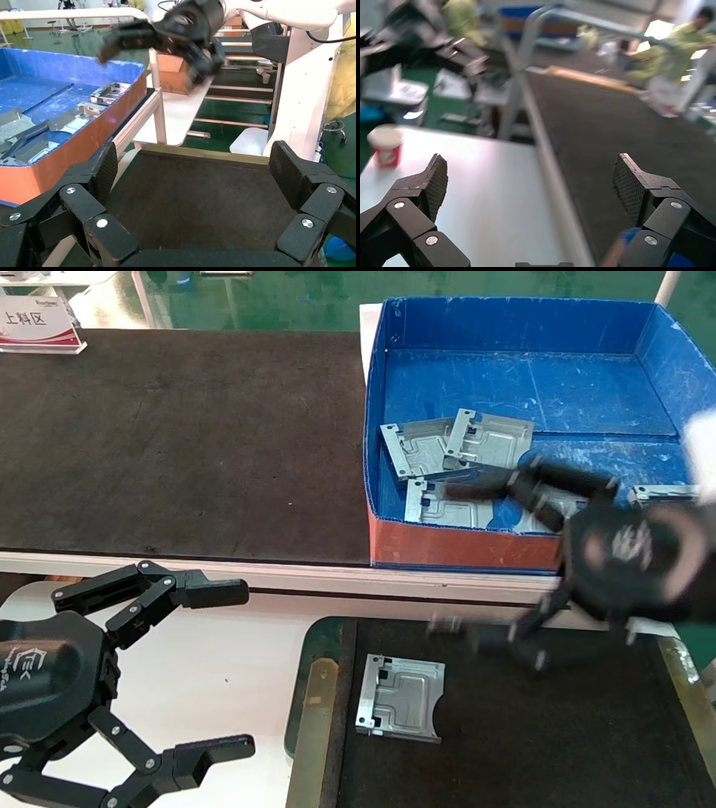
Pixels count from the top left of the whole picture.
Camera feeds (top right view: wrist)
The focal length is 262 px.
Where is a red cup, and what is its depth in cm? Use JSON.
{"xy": [386, 146], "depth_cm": 75.2}
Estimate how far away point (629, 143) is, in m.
0.778
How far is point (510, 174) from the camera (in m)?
0.918
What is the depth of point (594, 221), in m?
0.468
